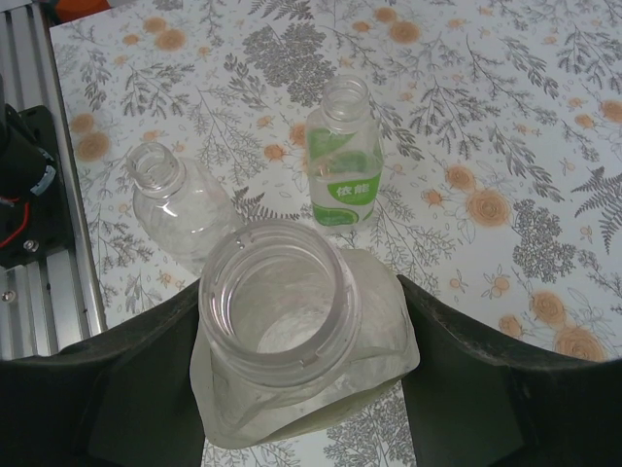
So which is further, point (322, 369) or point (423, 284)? Point (423, 284).
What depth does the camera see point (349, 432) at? 30.4 centimeters.
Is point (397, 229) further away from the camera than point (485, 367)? Yes.
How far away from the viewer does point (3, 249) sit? 37.5 centimeters.
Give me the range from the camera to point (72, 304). 36.1 centimeters.
